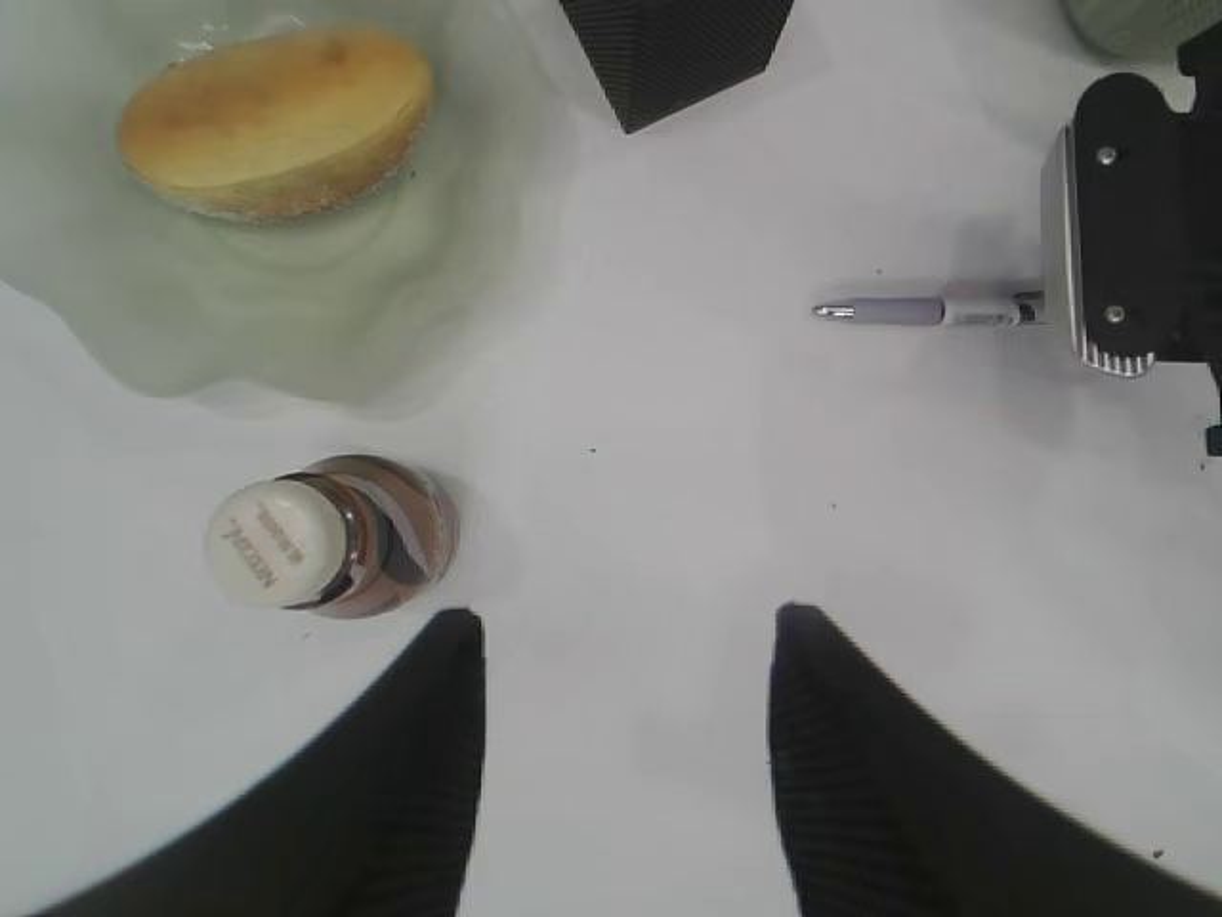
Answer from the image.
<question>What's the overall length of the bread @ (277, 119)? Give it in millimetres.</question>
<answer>113 millimetres</answer>
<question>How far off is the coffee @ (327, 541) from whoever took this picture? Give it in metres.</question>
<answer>0.245 metres</answer>
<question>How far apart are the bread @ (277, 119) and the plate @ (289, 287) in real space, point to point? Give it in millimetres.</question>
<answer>78 millimetres</answer>
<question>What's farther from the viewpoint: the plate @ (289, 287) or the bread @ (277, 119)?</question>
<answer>the plate</answer>
